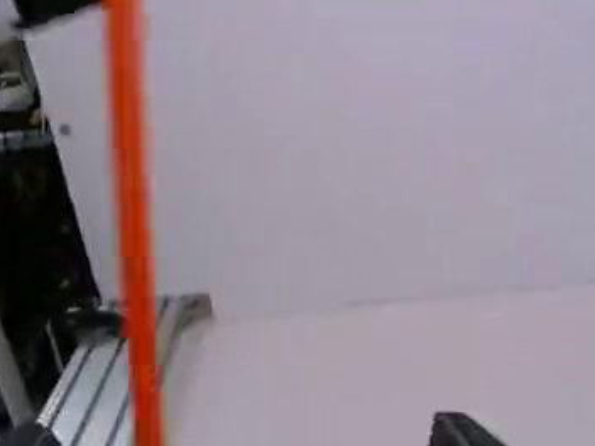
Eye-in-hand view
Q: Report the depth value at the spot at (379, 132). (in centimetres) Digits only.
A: 81.3
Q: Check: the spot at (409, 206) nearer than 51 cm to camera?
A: no
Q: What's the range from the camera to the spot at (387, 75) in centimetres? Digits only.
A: 78.2
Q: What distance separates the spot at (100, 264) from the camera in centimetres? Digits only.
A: 91.2
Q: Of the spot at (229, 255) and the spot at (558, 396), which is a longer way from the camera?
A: spot at (229, 255)
